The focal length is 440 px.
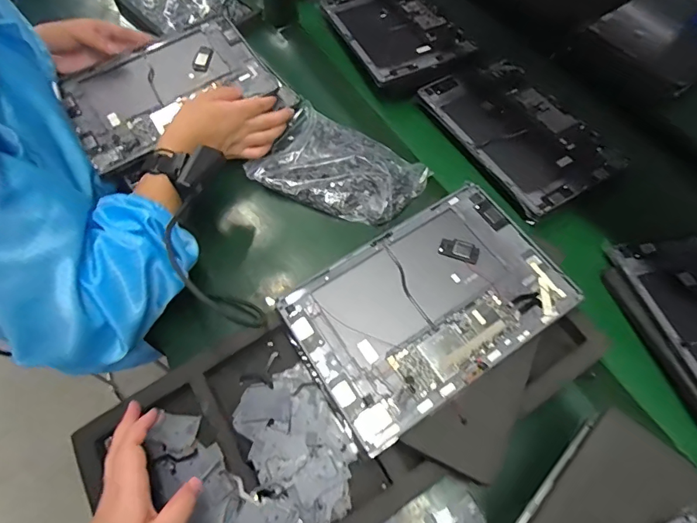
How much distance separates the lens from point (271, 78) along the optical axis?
0.58 m

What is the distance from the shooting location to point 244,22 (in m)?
0.69

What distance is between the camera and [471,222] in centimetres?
46.2

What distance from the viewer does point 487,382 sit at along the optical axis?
1.271ft

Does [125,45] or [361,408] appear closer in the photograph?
[361,408]

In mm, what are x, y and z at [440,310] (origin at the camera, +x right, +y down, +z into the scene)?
(89, 47, 421)

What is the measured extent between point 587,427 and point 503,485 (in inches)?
4.29

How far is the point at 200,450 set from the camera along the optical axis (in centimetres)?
40.6

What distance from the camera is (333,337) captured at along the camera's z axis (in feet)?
1.35

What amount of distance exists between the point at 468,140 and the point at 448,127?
0.03 meters

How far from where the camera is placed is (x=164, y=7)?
69.9 centimetres

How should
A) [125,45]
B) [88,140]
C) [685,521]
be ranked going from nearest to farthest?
[685,521]
[88,140]
[125,45]

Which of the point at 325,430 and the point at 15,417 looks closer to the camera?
the point at 325,430

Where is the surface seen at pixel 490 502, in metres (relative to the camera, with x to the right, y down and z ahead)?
(0.131, 0.222, 0.401)

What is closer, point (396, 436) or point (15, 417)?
point (396, 436)

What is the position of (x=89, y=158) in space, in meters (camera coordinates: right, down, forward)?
(-0.309, -0.123, 0.519)

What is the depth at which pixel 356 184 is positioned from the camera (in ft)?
1.81

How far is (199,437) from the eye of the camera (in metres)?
0.42

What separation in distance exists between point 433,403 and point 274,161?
1.194 feet

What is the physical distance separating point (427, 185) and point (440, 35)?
0.827 ft

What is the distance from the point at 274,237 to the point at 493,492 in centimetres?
62.8

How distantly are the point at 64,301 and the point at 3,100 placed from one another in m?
0.20

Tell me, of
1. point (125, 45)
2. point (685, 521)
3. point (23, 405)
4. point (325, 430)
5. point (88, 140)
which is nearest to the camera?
point (685, 521)
